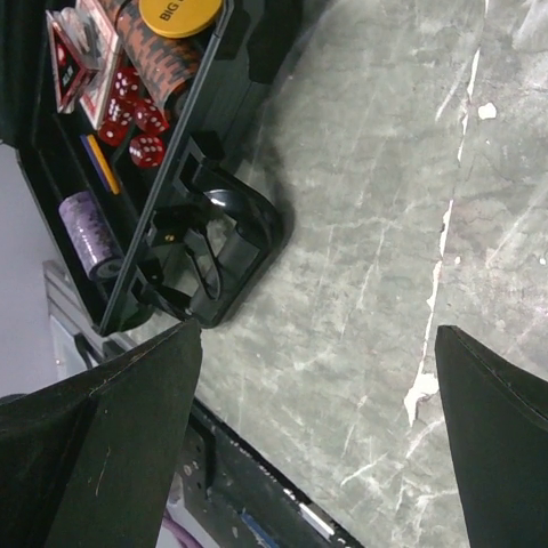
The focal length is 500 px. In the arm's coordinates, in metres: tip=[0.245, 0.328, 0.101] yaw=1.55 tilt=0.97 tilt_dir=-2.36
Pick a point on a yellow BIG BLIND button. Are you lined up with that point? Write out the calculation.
Yellow BIG BLIND button: pixel (183, 23)
Where the gripper would land if it went straight down: (474, 278)
Offset right in the image ≈ -0.156 m
Offset up in the image ≈ 0.116 m
Image right, in the arm's axes = (cos(yaw), sin(yaw)) = (cos(1.55), sin(1.55)) = (0.021, 1.000)
Image up, in the arm's axes = (-sin(yaw), cos(yaw)) = (-1.000, 0.021)
Move = offset right × image right + offset up × image up = -0.156 × (0.021, 1.000) + 0.116 × (-1.000, 0.021) = (-0.119, -0.154) m
Target = tip + move = (0.245, 0.328) + (-0.119, -0.154) = (0.126, 0.174) m
Length of the move = √((-0.119)² + (-0.154)²) = 0.195 m
Lined up (within 0.02 m)? 0.195 ≥ 0.02, so no
